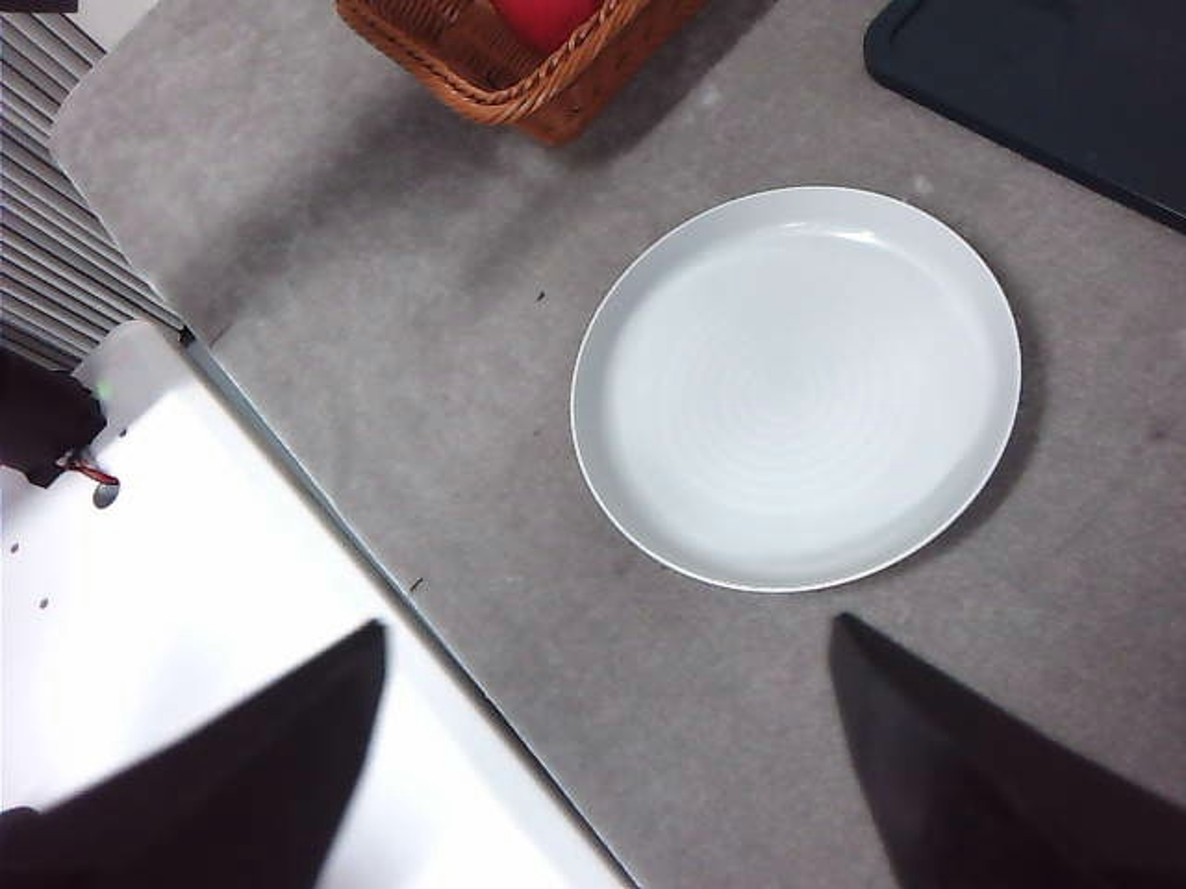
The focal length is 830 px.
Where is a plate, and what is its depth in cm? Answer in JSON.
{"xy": [797, 378], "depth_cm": 36.5}
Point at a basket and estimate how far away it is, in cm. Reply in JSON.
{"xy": [488, 65], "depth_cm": 49.8}
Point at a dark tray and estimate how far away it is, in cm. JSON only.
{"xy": [1072, 82], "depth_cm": 36.7}
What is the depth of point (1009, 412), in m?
0.32
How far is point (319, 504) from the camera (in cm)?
44.4
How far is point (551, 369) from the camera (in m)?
0.42
